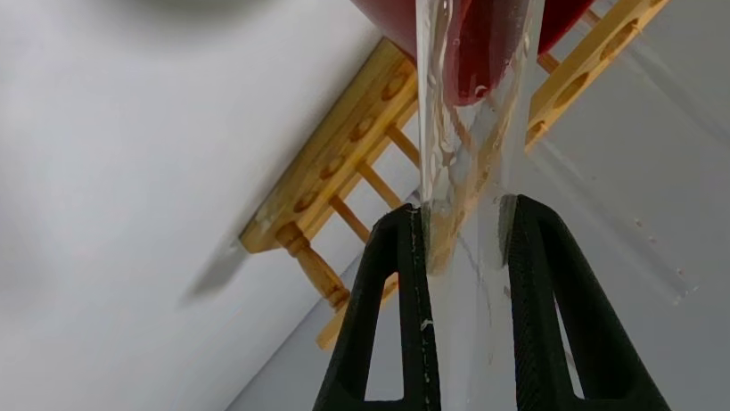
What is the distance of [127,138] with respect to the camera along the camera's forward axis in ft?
0.76

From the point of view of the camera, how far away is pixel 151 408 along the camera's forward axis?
0.50 metres

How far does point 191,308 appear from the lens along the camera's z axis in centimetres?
39.0

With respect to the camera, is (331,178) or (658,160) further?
(658,160)

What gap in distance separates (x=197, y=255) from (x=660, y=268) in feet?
1.13

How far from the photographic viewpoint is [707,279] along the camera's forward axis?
42.0 cm

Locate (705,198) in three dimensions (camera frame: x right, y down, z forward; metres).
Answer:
(0.259, -0.006, 0.419)

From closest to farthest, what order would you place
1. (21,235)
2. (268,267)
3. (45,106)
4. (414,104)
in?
(45,106) < (21,235) < (414,104) < (268,267)

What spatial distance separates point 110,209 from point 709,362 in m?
0.43

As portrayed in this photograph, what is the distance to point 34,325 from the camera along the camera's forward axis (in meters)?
0.28

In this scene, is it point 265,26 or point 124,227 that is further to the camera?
point 124,227

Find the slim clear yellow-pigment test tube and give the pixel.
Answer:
(478, 70)

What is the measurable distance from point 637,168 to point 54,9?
40.7 cm

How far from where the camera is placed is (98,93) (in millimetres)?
204

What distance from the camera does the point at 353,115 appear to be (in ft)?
1.03

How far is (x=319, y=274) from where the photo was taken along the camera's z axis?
0.35 m

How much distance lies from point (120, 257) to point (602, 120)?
36.5 cm

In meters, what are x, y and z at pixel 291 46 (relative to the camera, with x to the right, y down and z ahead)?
(-0.031, -0.067, 0.257)
